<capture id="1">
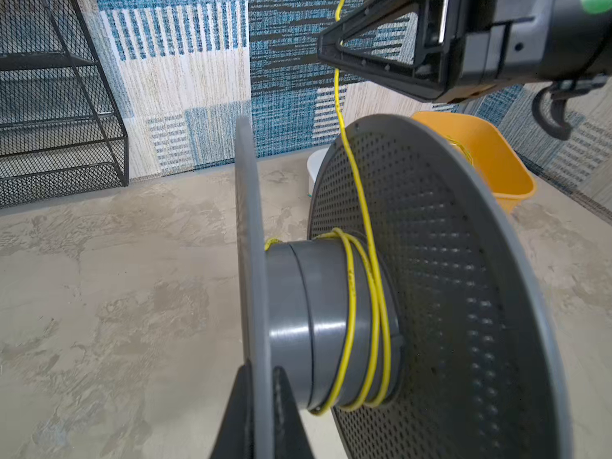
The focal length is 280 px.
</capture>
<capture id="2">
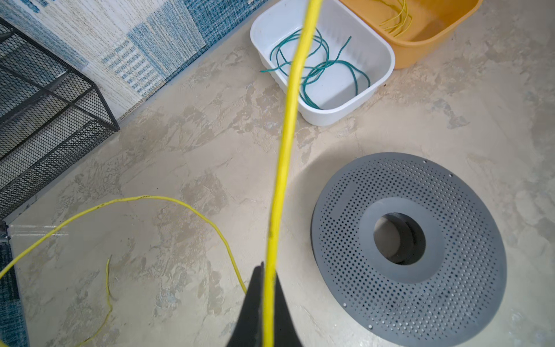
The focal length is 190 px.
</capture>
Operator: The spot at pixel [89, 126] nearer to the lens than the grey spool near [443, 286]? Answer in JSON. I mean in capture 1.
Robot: {"value": false}
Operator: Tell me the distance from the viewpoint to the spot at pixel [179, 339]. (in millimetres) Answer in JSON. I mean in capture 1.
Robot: {"value_mm": 324}
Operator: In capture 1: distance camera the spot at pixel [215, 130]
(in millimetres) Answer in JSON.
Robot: {"value_mm": 528}
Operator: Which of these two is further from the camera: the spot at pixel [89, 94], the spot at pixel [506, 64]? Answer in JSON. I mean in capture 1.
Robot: {"value": "spot at pixel [89, 94]"}
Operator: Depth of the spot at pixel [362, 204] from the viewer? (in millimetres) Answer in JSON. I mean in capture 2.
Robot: {"value_mm": 246}
